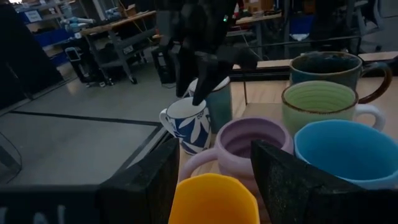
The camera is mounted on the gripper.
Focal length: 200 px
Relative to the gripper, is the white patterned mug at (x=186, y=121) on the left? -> yep
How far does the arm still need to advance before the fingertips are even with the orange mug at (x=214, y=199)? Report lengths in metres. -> It's 0.066m.
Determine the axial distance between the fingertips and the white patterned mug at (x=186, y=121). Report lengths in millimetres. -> Still 249mm.
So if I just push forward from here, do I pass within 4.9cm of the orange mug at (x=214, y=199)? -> nope
